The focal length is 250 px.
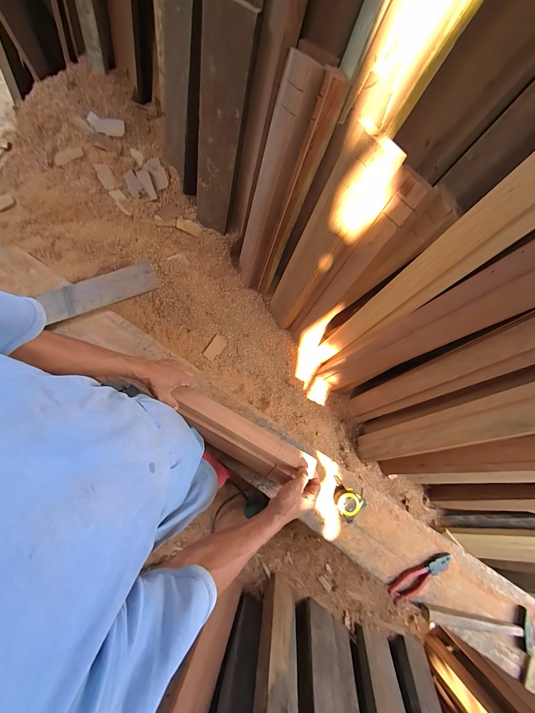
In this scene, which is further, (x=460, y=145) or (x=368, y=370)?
(x=368, y=370)

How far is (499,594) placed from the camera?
63.3cm

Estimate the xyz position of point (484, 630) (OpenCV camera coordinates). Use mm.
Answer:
(525, 665, 598)

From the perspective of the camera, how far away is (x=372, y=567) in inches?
25.31

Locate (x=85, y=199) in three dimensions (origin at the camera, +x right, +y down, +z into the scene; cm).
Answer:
(-61.9, -53.6, 84.0)

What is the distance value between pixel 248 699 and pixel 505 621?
29.82 inches

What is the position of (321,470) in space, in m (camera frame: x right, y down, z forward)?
(0.153, 0.323, 0.701)

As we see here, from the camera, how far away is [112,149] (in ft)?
2.873

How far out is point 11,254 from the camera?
30.39 inches

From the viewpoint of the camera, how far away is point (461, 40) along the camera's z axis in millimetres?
442

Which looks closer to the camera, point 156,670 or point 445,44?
point 156,670

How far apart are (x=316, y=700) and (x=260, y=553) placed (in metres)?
0.446

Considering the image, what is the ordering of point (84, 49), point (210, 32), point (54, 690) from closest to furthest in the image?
point (54, 690), point (210, 32), point (84, 49)

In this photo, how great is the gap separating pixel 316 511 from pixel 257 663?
2.101ft

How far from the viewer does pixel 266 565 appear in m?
1.106

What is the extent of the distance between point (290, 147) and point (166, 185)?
1.663 ft

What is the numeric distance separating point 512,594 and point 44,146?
1.959 metres

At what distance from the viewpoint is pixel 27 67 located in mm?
890

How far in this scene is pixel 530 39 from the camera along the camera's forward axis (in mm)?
403

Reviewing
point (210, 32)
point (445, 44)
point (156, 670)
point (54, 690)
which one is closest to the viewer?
point (54, 690)

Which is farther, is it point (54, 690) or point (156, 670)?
point (156, 670)

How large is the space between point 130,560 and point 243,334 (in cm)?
81.4

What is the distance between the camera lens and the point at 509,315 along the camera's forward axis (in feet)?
1.649
